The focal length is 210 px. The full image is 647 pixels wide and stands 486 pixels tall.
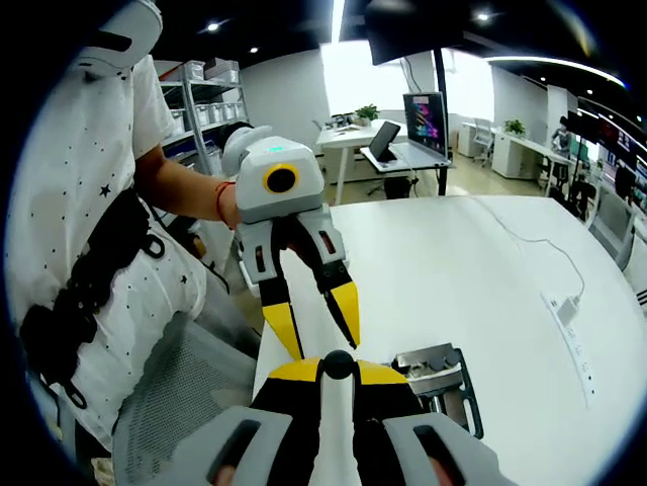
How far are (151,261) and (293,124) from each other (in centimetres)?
426.4

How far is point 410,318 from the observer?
0.33m

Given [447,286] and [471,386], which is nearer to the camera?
[471,386]

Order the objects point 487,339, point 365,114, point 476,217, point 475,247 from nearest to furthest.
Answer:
point 487,339 → point 475,247 → point 476,217 → point 365,114

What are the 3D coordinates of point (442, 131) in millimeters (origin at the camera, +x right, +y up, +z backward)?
(355, 406, -541)

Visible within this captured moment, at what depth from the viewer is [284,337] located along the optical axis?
14.6 cm

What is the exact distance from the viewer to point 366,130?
211.4 centimetres

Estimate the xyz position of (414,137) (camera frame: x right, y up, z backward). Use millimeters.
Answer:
(346, 500, -752)

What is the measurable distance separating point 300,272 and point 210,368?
26.8 cm

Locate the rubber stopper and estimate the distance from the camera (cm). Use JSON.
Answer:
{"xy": [336, 366], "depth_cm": 11.1}

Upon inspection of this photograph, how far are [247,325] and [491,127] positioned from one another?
499.4cm

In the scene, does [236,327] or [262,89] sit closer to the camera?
[236,327]

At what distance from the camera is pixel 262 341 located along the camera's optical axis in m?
0.33

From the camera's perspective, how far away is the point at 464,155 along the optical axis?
10.790 ft

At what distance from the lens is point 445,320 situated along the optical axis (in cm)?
31.2

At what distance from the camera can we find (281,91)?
3.10 metres

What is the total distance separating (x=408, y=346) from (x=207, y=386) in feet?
1.00

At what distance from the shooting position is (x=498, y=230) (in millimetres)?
465
